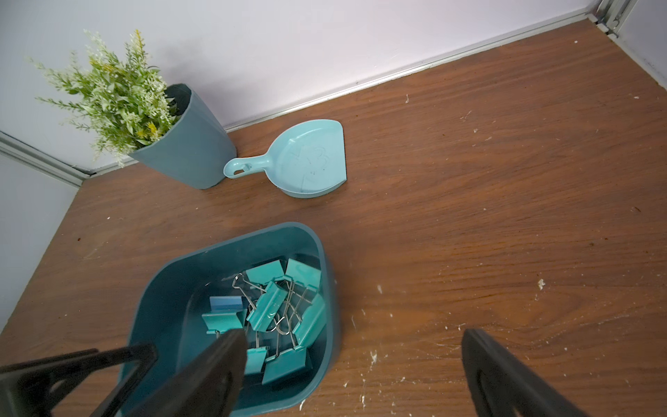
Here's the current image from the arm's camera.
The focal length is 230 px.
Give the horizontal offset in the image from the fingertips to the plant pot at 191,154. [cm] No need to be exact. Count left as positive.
24

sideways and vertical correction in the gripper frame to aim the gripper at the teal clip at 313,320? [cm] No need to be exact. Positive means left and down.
3, 14

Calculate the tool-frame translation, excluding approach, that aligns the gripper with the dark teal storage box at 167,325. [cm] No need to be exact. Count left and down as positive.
23, 18

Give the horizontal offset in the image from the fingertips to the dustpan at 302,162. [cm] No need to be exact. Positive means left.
7

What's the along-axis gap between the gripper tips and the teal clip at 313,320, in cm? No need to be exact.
12

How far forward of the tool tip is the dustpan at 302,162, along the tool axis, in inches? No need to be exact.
13

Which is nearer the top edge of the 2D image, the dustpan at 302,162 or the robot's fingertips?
the dustpan at 302,162

